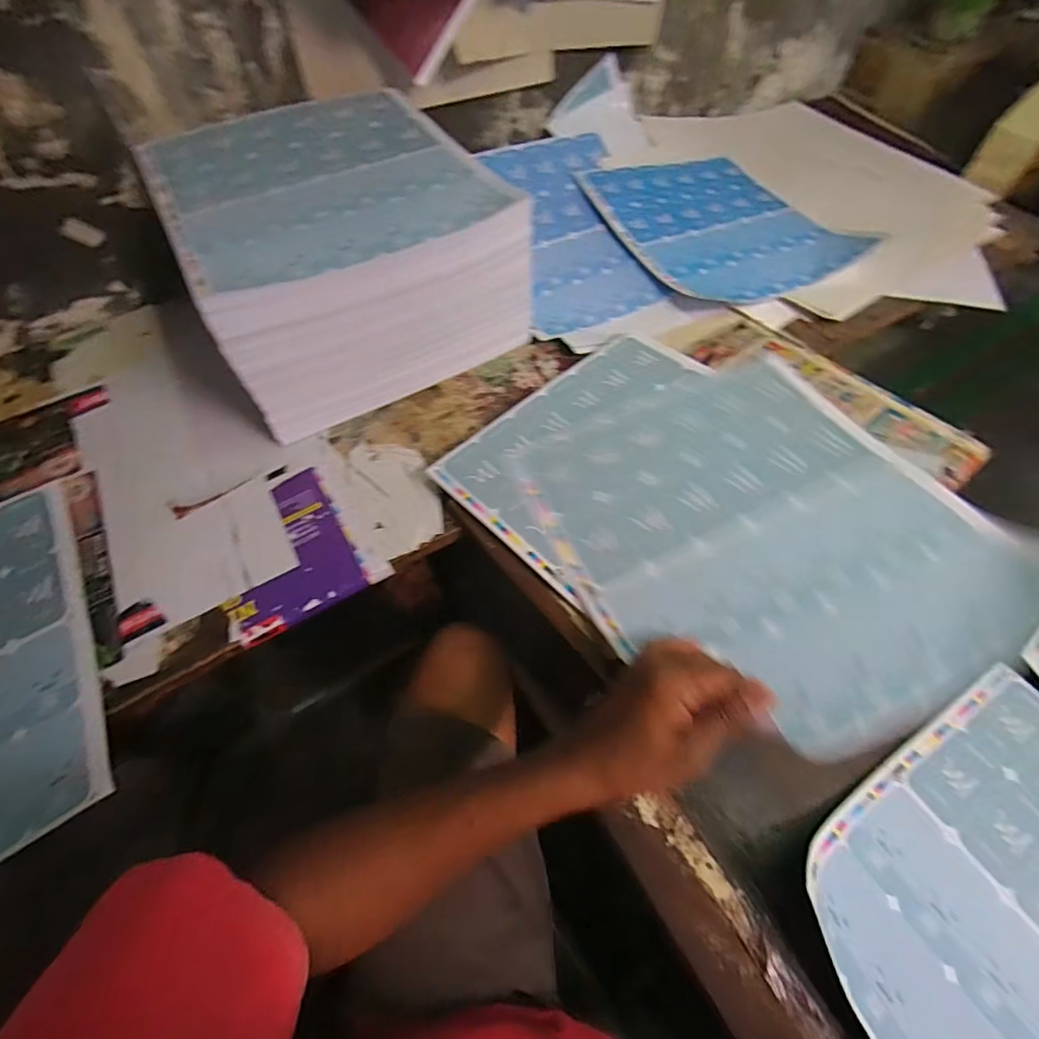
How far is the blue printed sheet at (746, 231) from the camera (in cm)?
85.9
